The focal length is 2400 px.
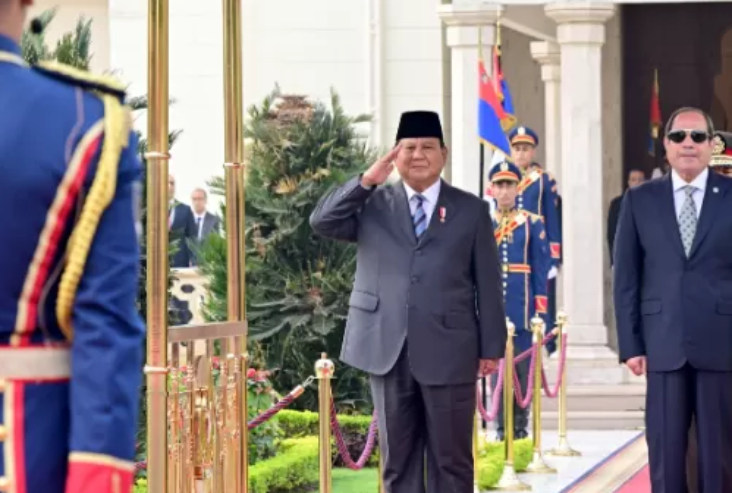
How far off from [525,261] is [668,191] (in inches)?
362

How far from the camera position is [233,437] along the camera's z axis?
9.72 m

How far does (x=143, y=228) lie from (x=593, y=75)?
356 inches

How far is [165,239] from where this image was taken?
875cm

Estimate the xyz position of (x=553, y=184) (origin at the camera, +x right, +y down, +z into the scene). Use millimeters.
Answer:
(1601, -532, 20487)

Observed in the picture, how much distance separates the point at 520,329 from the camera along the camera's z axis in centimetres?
1761

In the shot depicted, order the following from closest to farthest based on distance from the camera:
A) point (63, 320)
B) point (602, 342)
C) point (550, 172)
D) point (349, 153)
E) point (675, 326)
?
point (63, 320) < point (675, 326) < point (349, 153) < point (602, 342) < point (550, 172)

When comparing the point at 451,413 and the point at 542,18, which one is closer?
the point at 451,413

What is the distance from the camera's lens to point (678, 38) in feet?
85.5

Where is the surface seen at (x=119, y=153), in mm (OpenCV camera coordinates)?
(-437, -165, 4239)

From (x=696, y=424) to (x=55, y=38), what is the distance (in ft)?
53.4

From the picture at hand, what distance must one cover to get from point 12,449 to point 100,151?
55 centimetres

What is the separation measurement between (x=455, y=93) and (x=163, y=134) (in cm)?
1196

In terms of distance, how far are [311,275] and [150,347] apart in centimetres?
700

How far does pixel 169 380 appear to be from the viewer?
8959 mm

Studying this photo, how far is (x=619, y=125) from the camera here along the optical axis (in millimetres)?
26014

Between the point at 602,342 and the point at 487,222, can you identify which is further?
the point at 602,342

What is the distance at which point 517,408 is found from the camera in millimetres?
17196

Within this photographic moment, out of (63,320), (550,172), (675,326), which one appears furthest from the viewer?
(550,172)

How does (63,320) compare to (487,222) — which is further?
(487,222)

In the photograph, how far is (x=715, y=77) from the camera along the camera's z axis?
2661 centimetres

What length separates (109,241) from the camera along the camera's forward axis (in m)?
4.16

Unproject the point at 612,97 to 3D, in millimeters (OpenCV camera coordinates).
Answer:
(2649, -1601, 25818)
